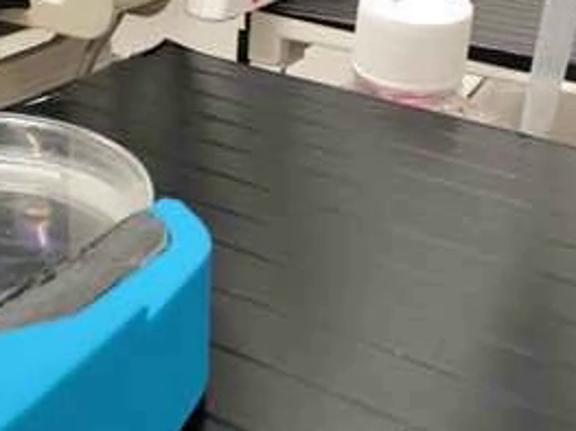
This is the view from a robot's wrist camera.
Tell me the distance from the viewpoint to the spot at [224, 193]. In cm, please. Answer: About 27 cm.
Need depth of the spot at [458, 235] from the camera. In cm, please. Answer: About 25 cm.
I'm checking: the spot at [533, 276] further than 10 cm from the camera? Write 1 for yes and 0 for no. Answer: 1
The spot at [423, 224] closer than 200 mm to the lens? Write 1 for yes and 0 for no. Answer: 0
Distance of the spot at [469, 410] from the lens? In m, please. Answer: The spot at [469, 410] sits about 0.19 m away.
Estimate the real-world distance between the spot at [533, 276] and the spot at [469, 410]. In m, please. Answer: Around 0.05 m.
